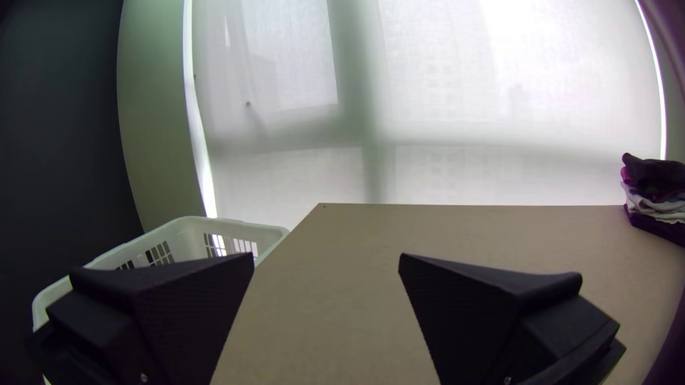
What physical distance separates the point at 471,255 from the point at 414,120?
1.164 ft

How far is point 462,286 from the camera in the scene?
6.1 centimetres

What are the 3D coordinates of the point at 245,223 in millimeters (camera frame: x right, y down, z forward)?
(-188, 62, 556)

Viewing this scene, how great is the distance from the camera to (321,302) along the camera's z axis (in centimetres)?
27.7

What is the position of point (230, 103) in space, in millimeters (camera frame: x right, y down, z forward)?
(-279, -276, 646)

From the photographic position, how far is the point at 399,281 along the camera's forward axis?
0.295m

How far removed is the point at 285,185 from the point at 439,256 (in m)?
0.467

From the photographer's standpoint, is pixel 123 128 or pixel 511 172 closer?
pixel 511 172

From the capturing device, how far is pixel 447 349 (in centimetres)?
6.4

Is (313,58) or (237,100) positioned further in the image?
(237,100)

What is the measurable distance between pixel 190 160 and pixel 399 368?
0.815m

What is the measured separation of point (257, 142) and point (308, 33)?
332 millimetres

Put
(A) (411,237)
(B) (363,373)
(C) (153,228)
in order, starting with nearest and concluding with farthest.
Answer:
(B) (363,373)
(A) (411,237)
(C) (153,228)

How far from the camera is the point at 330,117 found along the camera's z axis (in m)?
0.590

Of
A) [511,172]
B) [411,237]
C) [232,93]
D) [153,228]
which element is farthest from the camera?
[153,228]

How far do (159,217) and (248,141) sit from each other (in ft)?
1.989

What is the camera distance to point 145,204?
2.994ft

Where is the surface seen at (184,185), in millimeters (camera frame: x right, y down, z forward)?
(-507, -44, 783)

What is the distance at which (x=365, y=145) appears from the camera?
0.595 m

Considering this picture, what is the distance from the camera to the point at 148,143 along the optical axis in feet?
2.571

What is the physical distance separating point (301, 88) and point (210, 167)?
1.304ft

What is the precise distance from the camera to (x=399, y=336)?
0.693 feet

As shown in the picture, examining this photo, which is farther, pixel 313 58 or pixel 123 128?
pixel 123 128
